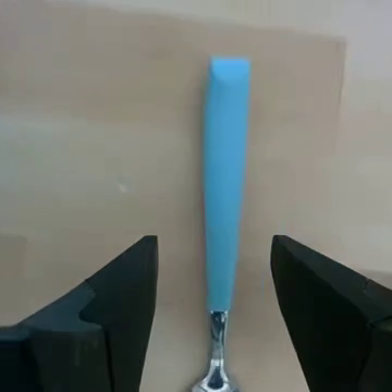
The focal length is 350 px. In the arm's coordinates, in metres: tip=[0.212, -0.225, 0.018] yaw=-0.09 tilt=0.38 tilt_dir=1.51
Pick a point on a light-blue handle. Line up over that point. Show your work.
Light-blue handle: pixel (225, 185)
Where the gripper would land: (219, 245)
Error right in the picture ≈ 0.002 m
Error up in the picture ≈ 0.021 m
Picture right, in the arm's axes = (cos(yaw), sin(yaw)) = (cos(-0.09), sin(-0.09)) = (0.996, -0.090)
Picture up, in the arm's axes = (-sin(yaw), cos(yaw)) = (0.090, 0.996)
Move = error right · picture right + error up · picture up = 0.002 · (0.996, -0.090) + 0.021 · (0.090, 0.996) = (0.004, 0.021) m
Target = tip + move = (0.212, -0.225) + (0.004, 0.021) = (0.216, -0.204) m
Distance to move = √(0.004² + 0.021²) = 0.021 m
Lined up before moving (within 0.02 m)? 0.021 ≥ 0.02, so no
